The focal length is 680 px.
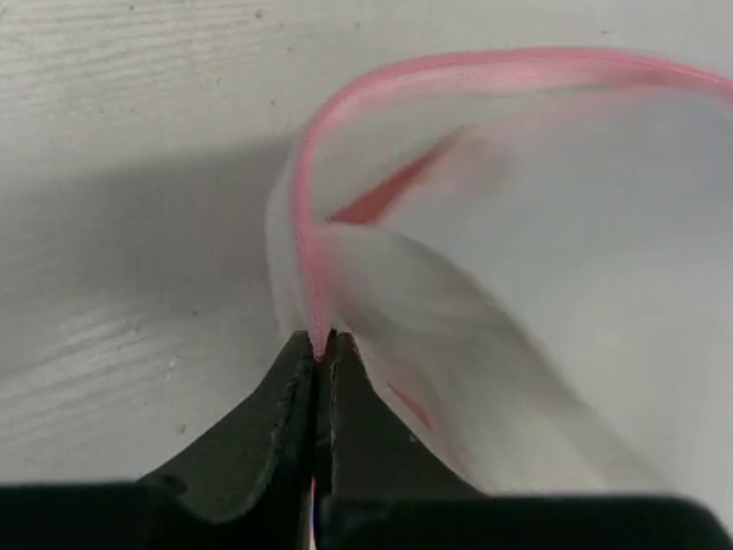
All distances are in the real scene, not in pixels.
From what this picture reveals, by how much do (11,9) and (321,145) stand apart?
0.363 ft

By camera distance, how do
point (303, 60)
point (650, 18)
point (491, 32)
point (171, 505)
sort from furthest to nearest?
point (650, 18) > point (491, 32) > point (303, 60) > point (171, 505)

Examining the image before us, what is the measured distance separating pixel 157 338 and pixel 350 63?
0.124 metres

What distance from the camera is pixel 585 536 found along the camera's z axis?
3.4 cm

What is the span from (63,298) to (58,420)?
0.038 m

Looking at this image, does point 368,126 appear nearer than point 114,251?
No

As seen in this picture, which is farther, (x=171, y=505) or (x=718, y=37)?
(x=718, y=37)

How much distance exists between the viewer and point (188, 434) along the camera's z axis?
0.789 feet

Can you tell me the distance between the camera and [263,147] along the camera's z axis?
0.792 feet

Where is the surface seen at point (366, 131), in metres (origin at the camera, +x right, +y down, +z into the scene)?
(0.000, -0.056, 0.263)

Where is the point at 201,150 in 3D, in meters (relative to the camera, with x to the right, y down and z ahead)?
(-0.056, -0.042, 0.228)

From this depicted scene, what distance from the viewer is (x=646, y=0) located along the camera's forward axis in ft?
1.177

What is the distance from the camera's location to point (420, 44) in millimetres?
275

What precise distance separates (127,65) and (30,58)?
28 mm

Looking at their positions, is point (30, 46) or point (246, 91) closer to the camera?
point (30, 46)

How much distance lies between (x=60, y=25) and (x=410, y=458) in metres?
0.179

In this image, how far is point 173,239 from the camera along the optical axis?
0.227m

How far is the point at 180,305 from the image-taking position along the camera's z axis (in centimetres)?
23.2

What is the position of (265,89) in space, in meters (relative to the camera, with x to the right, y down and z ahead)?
(-0.036, -0.066, 0.239)

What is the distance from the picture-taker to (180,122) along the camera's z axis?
223 millimetres

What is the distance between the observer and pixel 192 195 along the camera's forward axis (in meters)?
0.229

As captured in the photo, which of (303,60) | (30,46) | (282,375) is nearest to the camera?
(282,375)

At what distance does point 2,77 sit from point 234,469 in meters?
0.164
